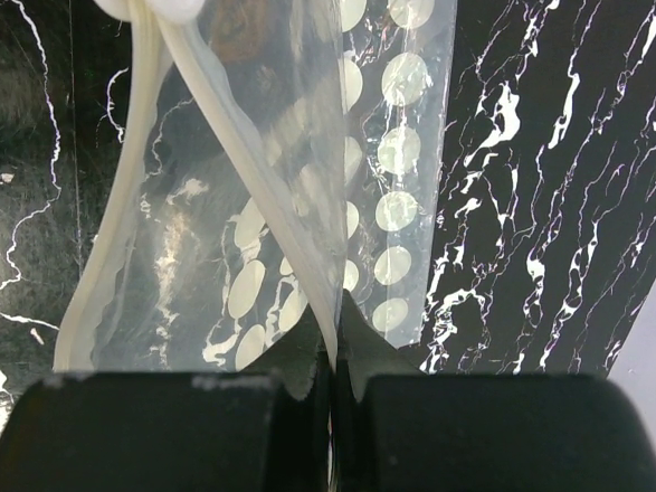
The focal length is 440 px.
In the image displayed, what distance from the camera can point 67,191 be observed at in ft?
0.71

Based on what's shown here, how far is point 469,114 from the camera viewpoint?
27.8 centimetres

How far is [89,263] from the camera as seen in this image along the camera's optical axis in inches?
9.16

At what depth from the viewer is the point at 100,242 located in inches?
9.05

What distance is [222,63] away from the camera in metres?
0.22

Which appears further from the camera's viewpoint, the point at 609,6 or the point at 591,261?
the point at 591,261

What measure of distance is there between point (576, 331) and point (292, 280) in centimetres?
31.3

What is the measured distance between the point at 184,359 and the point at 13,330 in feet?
0.30

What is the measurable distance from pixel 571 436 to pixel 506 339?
0.40 meters

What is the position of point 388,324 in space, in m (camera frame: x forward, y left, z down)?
(0.328, -0.045, 0.059)

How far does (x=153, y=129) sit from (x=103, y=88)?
0.089 ft

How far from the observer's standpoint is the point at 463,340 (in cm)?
37.0

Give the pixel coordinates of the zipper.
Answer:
(245, 151)

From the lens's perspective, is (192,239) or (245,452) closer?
(245,452)

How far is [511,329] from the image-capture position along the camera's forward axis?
15.25 inches

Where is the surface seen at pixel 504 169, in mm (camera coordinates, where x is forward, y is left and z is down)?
(308, -126, -55)

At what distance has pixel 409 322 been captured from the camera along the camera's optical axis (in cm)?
33.7
